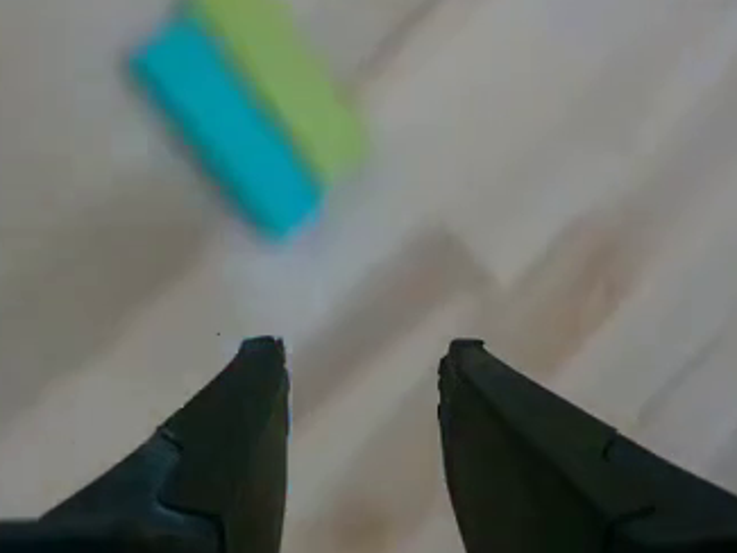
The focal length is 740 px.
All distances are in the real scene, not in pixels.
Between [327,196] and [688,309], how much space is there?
6.70 inches

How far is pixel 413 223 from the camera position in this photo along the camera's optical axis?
27.1 centimetres

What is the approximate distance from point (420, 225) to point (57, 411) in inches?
5.54

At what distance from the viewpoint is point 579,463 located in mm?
71

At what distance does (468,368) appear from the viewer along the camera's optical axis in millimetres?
97

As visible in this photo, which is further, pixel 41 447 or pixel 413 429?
pixel 413 429

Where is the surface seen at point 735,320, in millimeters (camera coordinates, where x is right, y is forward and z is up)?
(160, 338, -19)

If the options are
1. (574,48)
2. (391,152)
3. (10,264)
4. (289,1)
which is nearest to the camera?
(10,264)

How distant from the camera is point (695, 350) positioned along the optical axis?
0.33 metres

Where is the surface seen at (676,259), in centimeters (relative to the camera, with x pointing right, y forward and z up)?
(12.8, 32.1, 0.8)

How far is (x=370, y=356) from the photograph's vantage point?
0.27 metres

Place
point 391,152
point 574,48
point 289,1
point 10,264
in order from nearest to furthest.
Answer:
point 10,264 < point 289,1 < point 391,152 < point 574,48

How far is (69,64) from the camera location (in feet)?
0.71

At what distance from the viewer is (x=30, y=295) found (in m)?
0.22

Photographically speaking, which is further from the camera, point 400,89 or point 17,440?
point 400,89

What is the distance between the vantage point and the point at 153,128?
0.23m

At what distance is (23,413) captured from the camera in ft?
0.74

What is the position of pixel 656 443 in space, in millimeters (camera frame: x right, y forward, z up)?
(122, 329, -71)

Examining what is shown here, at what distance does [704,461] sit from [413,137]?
0.20 metres

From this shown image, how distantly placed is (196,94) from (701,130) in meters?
0.21

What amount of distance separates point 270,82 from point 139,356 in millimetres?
100

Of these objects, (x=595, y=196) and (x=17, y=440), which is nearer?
(x=17, y=440)

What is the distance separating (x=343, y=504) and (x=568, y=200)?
0.476 ft
